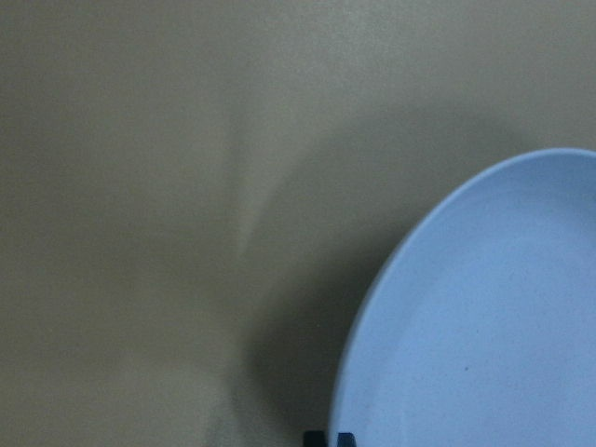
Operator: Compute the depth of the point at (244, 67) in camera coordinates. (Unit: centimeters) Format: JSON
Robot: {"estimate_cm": 18.5}
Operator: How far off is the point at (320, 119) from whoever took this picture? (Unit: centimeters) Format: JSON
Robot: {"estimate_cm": 19.7}
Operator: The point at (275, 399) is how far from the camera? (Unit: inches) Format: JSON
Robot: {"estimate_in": 7.5}
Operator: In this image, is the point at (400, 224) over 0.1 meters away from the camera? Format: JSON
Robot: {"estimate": true}
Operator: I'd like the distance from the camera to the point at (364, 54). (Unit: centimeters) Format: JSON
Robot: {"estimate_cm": 20.5}
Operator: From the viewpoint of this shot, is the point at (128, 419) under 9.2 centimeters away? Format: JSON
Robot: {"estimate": false}
